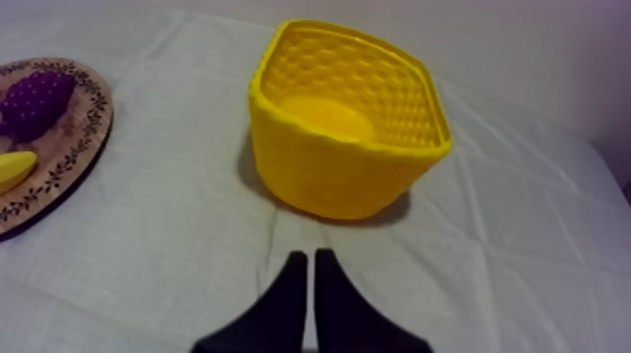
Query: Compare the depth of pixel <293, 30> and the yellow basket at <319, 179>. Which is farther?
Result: pixel <293, 30>
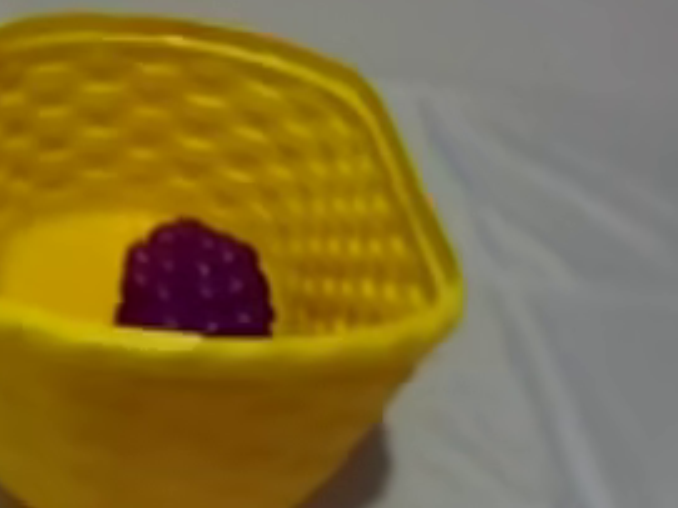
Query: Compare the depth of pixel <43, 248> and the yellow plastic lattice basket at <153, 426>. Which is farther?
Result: pixel <43, 248>
